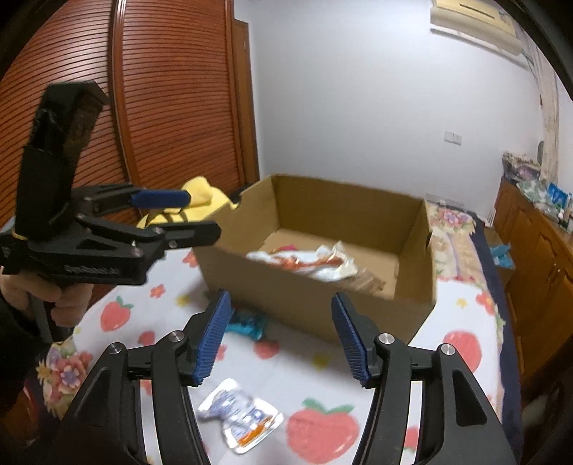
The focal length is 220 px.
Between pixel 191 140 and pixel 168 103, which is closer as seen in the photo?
pixel 168 103

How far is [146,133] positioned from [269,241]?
726 mm

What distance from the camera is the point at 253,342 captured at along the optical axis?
0.885ft

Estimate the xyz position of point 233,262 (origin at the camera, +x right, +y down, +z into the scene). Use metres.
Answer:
(-0.054, 0.030, 0.250)

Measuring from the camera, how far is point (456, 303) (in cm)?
26.9

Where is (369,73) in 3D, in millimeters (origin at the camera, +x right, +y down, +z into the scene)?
(752, -1376, 1368)

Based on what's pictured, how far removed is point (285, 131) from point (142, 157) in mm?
1632

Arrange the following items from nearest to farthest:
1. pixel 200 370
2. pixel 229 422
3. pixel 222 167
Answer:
1. pixel 200 370
2. pixel 229 422
3. pixel 222 167

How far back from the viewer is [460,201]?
1.525 metres

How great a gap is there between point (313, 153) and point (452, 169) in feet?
4.446

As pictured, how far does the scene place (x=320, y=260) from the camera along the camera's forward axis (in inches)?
13.33

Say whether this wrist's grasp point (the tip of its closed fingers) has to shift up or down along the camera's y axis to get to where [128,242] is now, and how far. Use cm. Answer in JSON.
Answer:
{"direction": "up", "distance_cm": 3.3}

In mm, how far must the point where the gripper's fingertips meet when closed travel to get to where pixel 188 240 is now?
69

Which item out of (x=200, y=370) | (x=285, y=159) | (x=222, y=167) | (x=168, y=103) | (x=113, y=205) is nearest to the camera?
(x=200, y=370)

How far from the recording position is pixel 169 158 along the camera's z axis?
33.63 inches

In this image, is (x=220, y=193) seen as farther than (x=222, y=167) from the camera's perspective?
No

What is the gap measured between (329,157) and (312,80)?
78.0 cm

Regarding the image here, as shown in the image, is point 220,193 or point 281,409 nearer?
point 281,409

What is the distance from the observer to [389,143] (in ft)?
5.371

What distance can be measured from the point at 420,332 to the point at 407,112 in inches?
73.53

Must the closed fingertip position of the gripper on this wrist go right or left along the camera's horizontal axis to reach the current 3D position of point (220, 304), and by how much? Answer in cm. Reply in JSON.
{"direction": "left", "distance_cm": 3.0}

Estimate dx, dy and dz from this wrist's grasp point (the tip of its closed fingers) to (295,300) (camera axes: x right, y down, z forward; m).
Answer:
(0.015, 0.034, 0.105)

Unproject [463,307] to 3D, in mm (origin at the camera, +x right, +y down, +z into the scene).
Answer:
(305, 118, 258)

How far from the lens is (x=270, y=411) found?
19.0 centimetres

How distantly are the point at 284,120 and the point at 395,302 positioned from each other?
219.3 cm

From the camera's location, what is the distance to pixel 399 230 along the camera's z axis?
362mm

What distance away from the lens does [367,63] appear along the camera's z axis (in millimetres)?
1320
